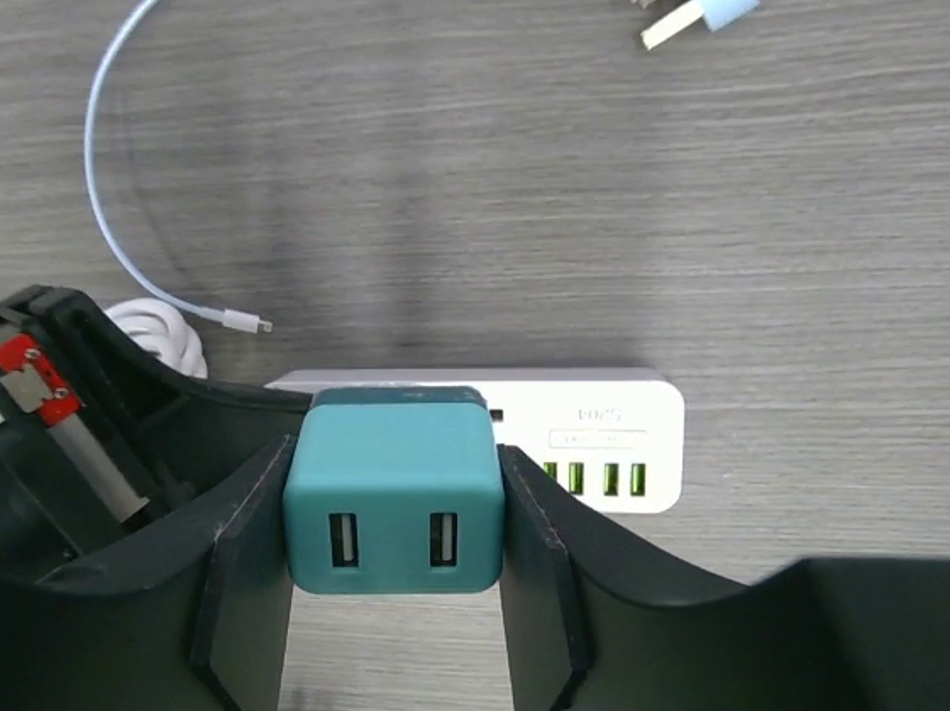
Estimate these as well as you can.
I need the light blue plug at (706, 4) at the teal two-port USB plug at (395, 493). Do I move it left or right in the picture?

left

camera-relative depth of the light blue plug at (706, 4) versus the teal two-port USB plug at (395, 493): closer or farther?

farther

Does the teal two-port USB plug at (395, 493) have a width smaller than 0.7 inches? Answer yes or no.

no

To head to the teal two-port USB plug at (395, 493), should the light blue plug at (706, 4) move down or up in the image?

down

